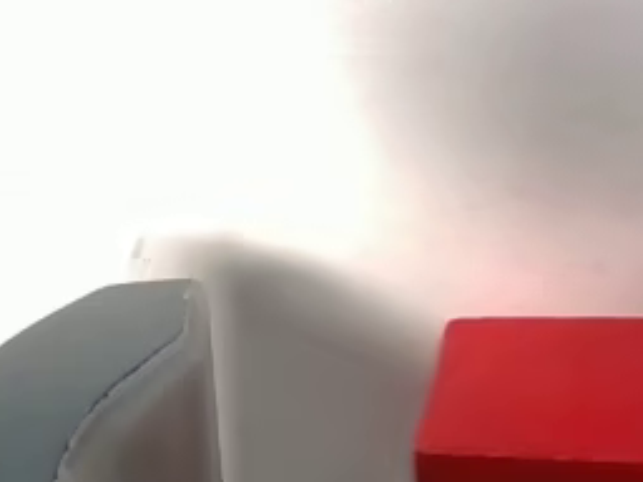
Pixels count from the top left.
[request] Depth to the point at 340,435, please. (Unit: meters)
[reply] About 0.173 m.
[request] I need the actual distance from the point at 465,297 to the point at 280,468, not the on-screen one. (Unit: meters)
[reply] About 0.049 m.
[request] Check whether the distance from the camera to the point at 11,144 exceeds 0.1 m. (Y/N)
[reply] Y.
